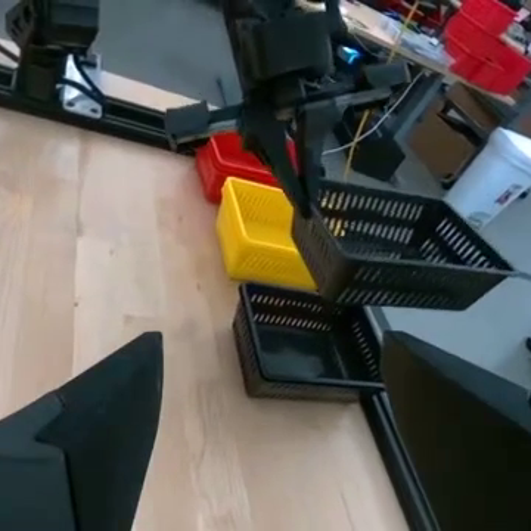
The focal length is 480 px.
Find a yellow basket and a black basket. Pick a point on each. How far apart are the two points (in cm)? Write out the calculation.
Yellow basket: pixel (255, 214), depth ≈ 60.8 cm
Black basket: pixel (435, 273), depth ≈ 35.4 cm
Difference across the image ≈ 13.9 cm
Depth difference = 60.8 - 35.4 = 25.4 cm
Distance = sqrt(difference across the image^2 + depth difference^2) = sqrt(13.9^2 + 25.4^2) = 29.0 cm
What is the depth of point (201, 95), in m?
2.820
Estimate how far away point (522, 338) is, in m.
2.495
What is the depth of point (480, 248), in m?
0.402
